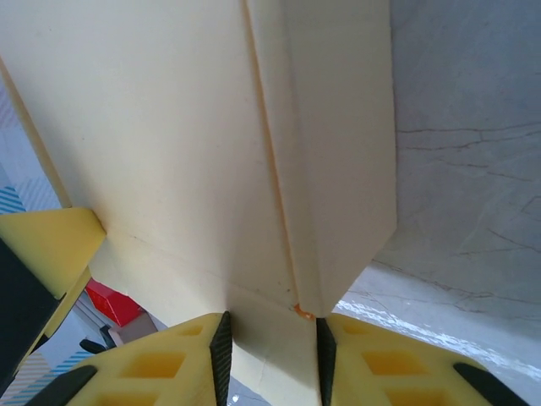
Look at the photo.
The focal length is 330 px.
[request] What's the as-the-crow-flies distance from the box near [170, 127] to the red block near [115, 302]? (in centimetres)
[reply] 25.3
[request] From where this photo was taken, how far away is the box near [170, 127]? (in centimetres)
[reply] 7.4
[request] How far is the surface at [199, 182] away from the surface at [57, 53]? (in centimetres)
[reply] 6.5
[request] How far from the camera would you say the surface at [28, 293] is? (in centimetres)
[reply] 10.9
